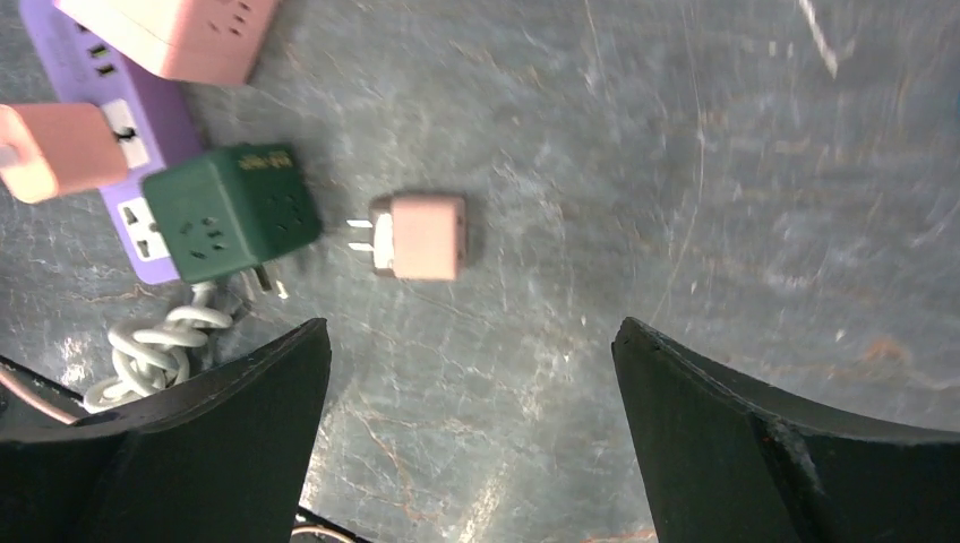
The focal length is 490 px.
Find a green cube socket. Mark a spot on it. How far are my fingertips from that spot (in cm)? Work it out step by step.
Where the fingertips would meet: at (472, 328), depth ≈ 15.0 cm
Green cube socket: at (232, 209), depth ≈ 22.6 cm
Forward = object depth − fingertip depth = 22.6 − 15.0 = 7.6 cm
Right of the fingertips ≈ -11.2 cm
Down from the fingertips ≈ -4.6 cm
Total distance = √(forward² + right² + down²) = √(7.6² + (-11.2)² + (-4.6)²) = 14.3 cm
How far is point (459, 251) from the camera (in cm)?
24.9
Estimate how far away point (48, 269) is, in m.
0.336
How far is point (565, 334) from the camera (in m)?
0.268
